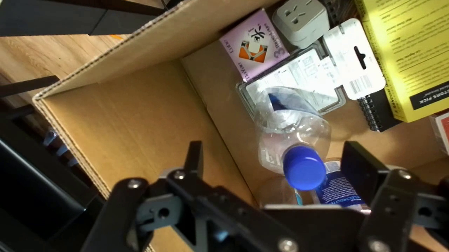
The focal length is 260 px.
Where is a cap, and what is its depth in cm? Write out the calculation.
Pixel: (304, 169)
Opposite edges: (292, 148), (314, 187)
Size in the image = √((314 - 292)² + (187 - 148)²) = 45 px
Actual size ≈ 3.4 cm
Distance = focal length × actual size / size in the image = 260 × 3.4 / 45 = 19.6 cm
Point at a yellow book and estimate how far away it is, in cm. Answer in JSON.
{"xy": [406, 23], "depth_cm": 29.7}
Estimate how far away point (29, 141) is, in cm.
98.5
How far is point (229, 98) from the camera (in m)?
0.391
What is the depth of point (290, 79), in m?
0.341
